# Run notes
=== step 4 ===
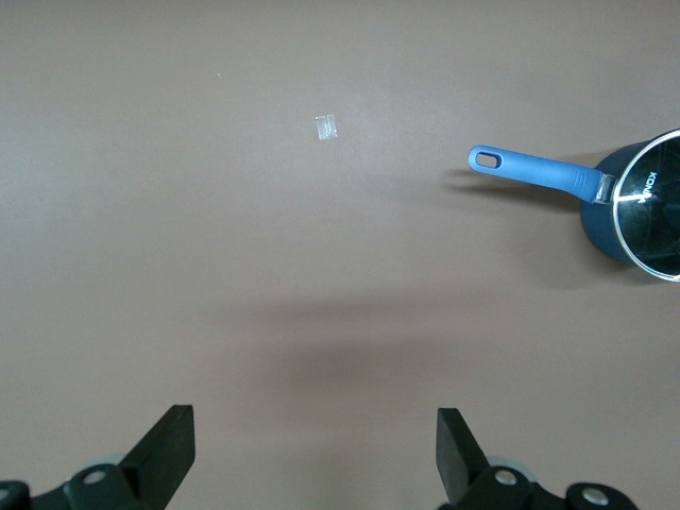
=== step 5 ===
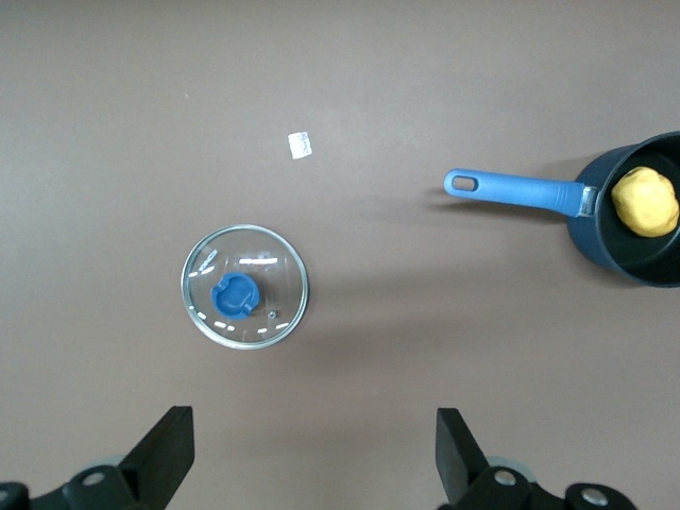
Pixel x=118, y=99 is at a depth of 20.8in.
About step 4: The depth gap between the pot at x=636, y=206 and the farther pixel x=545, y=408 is 3.7in.
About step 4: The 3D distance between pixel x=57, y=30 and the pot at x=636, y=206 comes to 30.4in.
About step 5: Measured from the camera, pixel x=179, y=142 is 21.1in away.
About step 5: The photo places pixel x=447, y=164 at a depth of 20.7in.
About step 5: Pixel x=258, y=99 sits 20.6in from the camera.
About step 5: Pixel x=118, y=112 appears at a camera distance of 20.9in.
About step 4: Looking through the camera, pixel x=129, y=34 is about 21.3in away.
